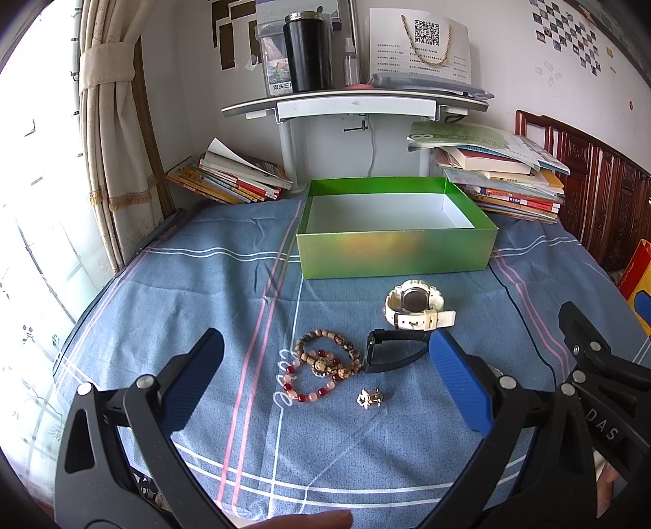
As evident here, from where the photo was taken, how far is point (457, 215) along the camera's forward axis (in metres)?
0.415

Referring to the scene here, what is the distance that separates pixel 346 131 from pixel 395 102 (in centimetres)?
31.1

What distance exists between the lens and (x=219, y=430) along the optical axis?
0.177 m

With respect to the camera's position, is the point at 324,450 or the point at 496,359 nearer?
the point at 324,450

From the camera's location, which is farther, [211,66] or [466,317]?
[211,66]

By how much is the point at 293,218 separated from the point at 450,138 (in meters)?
0.338

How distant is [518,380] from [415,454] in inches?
5.34

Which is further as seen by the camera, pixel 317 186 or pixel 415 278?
pixel 317 186

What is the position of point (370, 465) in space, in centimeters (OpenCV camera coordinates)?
(3.6, 16.8, 14.9)

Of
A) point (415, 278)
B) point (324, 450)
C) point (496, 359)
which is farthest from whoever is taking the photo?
point (415, 278)

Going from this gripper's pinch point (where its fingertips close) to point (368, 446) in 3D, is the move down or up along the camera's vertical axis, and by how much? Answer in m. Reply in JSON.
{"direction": "down", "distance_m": 0.122}

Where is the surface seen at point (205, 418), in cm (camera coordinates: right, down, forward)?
(-11.6, 15.5, 18.6)

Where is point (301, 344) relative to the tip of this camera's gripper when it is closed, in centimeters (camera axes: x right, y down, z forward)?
(-2.4, 5.5, 12.1)

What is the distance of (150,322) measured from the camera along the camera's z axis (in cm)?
29.0

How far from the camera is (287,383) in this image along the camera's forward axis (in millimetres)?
217

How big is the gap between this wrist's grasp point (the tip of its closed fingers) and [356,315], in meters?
0.165

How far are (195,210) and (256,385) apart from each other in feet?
1.713

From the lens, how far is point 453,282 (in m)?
0.314

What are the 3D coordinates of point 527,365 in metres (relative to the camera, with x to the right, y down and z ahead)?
(0.224, 0.118, 0.191)

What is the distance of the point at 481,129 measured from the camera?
16.28 inches

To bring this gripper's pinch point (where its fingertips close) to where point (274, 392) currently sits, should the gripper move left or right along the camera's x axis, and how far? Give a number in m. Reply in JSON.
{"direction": "left", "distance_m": 0.049}

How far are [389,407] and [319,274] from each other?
0.196 metres

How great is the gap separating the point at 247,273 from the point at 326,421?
0.248m

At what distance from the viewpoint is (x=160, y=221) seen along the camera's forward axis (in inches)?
19.80

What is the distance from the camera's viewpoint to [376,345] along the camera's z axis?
0.821 feet

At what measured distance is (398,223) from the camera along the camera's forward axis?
44.6 centimetres

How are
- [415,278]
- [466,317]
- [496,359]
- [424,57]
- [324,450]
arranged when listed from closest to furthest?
1. [324,450]
2. [496,359]
3. [466,317]
4. [415,278]
5. [424,57]
